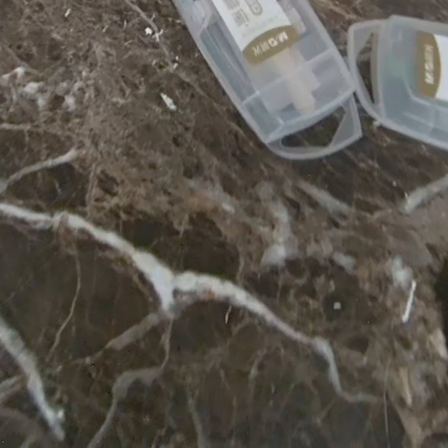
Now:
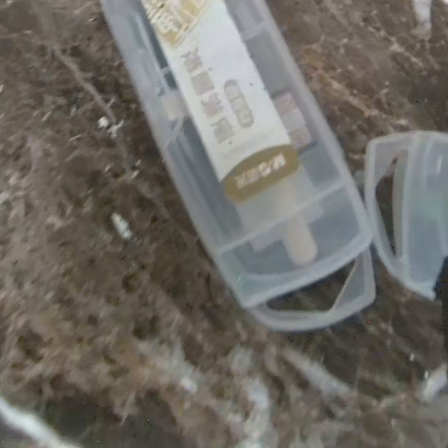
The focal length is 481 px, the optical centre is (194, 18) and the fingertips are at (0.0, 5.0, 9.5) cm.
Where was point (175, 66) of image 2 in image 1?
out of view
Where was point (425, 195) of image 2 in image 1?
[392, 59]
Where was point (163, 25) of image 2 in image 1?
out of view
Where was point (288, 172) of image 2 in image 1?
[290, 43]
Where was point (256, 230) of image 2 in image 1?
[270, 84]
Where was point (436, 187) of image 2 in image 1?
[399, 52]
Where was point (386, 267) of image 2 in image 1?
[367, 112]
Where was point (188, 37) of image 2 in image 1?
out of view
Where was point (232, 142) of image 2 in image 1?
[248, 25]
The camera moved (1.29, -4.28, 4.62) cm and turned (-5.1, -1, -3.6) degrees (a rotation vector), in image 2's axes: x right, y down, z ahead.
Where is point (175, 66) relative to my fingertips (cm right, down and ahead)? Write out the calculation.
Same point in image 1: out of view, so can't triangulate
Depth ≈ 13.4 cm
Right of the camera = (x − centre x) × depth ÷ focal length = (175 − 194) × 13.4 ÷ 481 = -0.5 cm
Down from the camera = (y − centre y) × depth ÷ focal length = (66 − 18) × 13.4 ÷ 481 = 1.3 cm
Offset = (right, down, depth) − fingertips = (-0.5, 1.3, 13.4) − (0.0, 5.0, 9.5) = (-0.5, -3.7, 3.9) cm
Between the fingers? no
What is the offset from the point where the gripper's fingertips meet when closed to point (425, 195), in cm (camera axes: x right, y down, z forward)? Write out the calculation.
Same point in image 1: (392, 59)
Lens distortion: small
With the camera's turn undone = (392, 59) rotated by (5.1, 1, 3.6) degrees = (399, 29)
Disparity in y = 29 − 195 = -166 px
Pixels from centre = 29 − 18 = 11 px
Depth = (focal length × move down − pixels from centre × move ahead) ÷ disparity = (481 × (-4.28) − 11 × 4.62) ÷ (-166) = (-2058.68 − 50.82) ÷ (-166) = -2109.5 ÷ (-166) = 12.7 cm
Right of the camera ≈ 6.1 cm
Down from the camera ≈ 4.4 cm
Offset = (right, down, depth) − fingertips = (6.1, 4.4, 12.7) − (0.0, 5.0, 9.5) = (6.1, -0.6, 3.2) cm
Between the fingers? no
